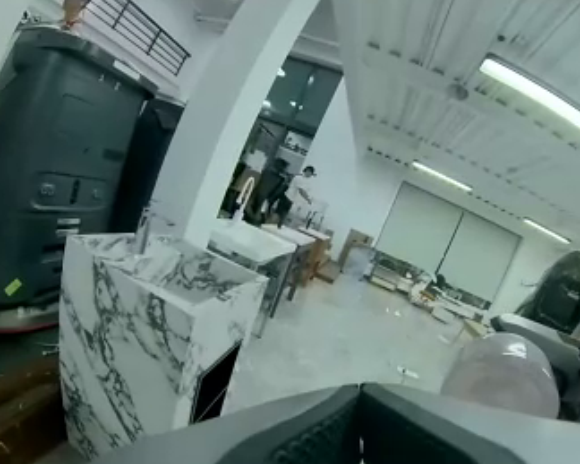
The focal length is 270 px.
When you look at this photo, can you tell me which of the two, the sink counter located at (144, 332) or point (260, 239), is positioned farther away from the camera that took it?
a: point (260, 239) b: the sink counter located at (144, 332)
a
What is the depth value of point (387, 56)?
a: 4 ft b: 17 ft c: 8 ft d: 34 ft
c
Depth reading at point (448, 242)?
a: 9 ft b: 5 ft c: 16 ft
c
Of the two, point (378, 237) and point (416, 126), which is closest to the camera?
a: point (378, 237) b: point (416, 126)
b
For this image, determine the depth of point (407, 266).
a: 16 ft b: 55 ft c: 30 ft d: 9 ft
a
